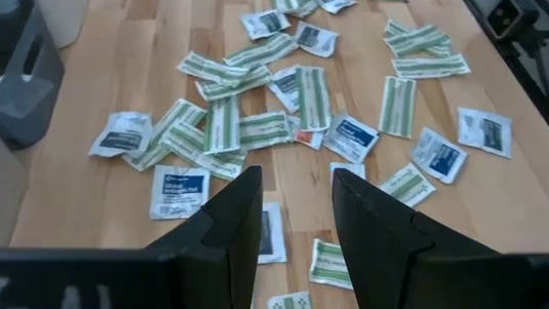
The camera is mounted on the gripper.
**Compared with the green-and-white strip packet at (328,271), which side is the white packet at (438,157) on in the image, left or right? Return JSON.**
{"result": "right"}

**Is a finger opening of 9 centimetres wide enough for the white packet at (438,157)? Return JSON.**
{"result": true}

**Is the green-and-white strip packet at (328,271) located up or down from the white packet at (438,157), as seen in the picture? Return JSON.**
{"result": "down"}

